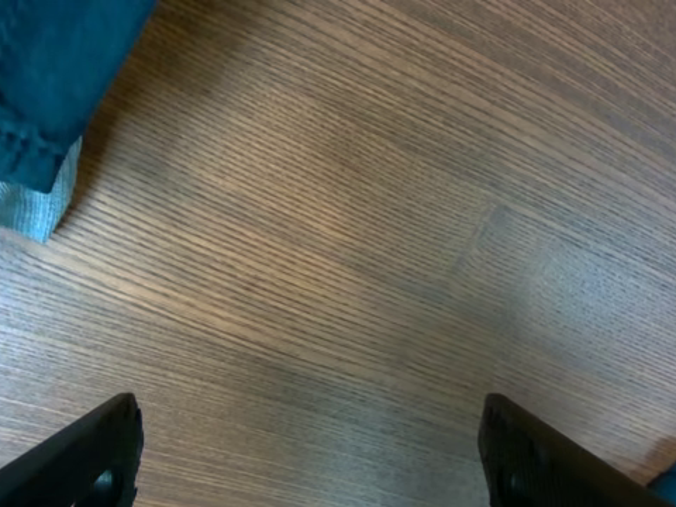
Question: When you look at this picture and think about how far things are from the camera, which would you say is nearer, the point at (104, 282) or the point at (88, 58)?
Answer: The point at (88, 58).

Question: Tell me if the point at (328, 124) is nearer to the camera than 0.21 m.
Answer: Yes.

Question: Under 0.4 m from the camera, the point at (658, 138)?
Answer: Yes.

Question: distance camera the point at (635, 393)
(in metres)
Answer: 0.244 m.

Question: how far is it the point at (658, 138) to the point at (88, 58)
(in metres)
Answer: 0.218 m.

Question: What is the depth value of the point at (123, 75)? (in metres)
Answer: 0.150 m.

Question: Report the point-to-point distance between the point at (123, 75) and the point at (328, 124). (in metres)
Answer: 0.073 m.

Question: For this image, determine the depth of the point at (626, 193). (in metres)
Answer: 0.206 m.

